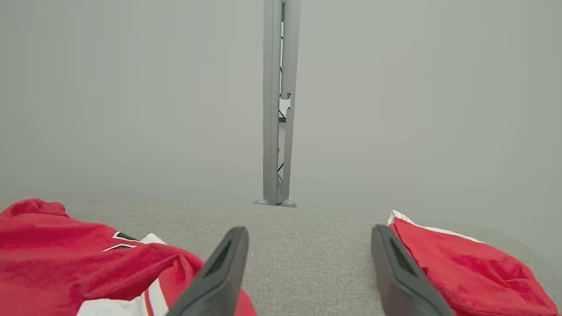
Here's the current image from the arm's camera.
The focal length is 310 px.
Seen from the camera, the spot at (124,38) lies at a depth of 28.7 inches.
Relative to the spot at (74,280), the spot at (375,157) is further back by 20.1 inches.
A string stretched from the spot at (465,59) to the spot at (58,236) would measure 30.3 inches.
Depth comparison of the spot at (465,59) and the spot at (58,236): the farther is the spot at (465,59).
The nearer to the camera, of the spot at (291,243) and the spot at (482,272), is the spot at (482,272).
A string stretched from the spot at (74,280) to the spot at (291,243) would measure 8.5 inches.
